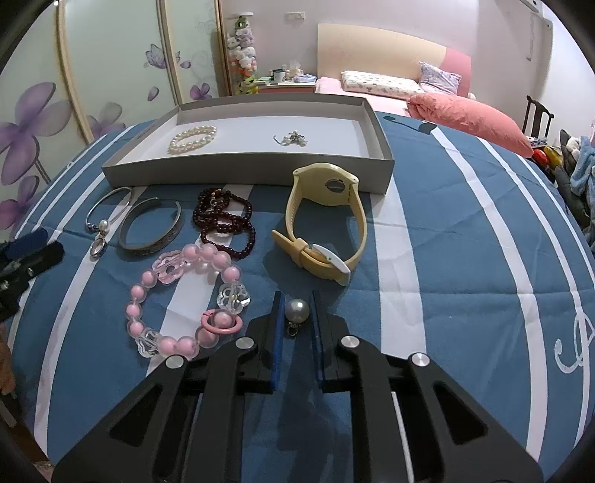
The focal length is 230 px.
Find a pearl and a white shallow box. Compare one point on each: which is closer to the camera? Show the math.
Pearl: at (296, 309), depth ≈ 11.6 cm
White shallow box: at (341, 129), depth ≈ 27.5 cm
Depths: 11.6 < 27.5
Closer to the camera: pearl
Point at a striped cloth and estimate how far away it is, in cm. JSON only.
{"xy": [474, 272], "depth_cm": 13.3}
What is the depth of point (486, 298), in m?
0.119
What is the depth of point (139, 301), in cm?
12.4
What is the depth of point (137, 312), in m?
0.116
